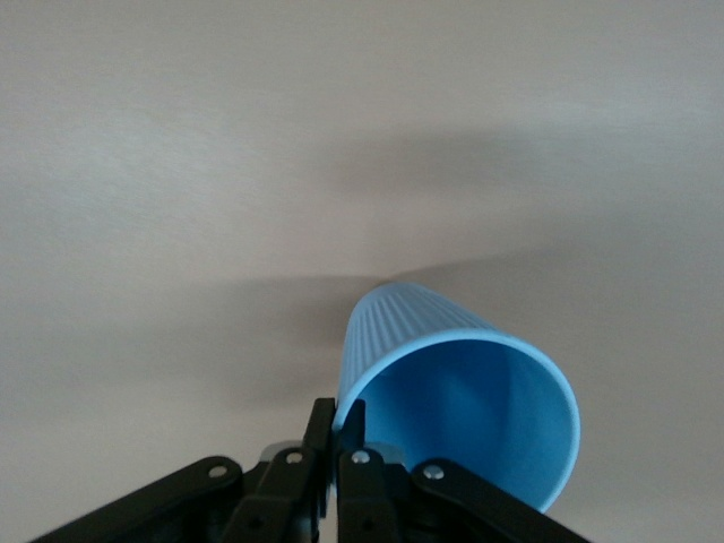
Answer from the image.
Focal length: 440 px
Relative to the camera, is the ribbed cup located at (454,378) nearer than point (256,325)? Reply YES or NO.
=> YES
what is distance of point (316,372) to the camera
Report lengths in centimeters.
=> 25.8 cm
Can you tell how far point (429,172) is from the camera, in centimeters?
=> 23.5 cm
